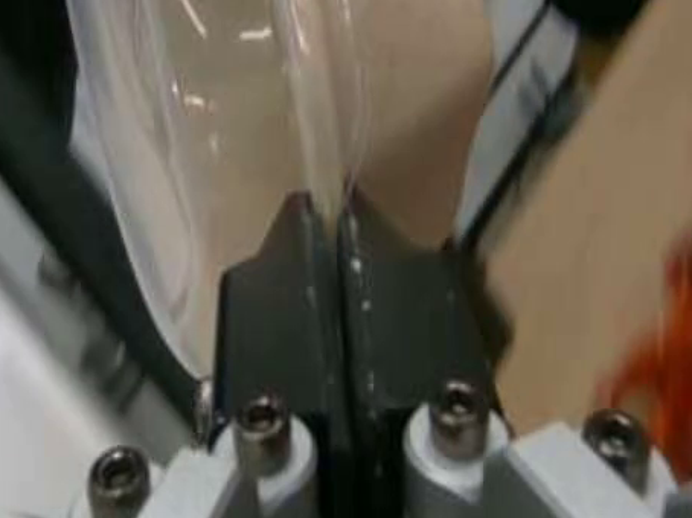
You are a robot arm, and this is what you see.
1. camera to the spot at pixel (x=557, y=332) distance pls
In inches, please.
11.0 inches
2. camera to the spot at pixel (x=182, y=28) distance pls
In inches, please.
6.1 inches
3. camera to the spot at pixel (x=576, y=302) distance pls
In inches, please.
11.1 inches
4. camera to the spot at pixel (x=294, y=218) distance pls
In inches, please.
5.2 inches
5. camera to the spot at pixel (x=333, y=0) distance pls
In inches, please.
5.4 inches
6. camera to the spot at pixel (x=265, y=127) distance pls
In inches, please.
6.1 inches
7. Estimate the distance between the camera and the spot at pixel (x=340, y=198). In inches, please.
5.4 inches
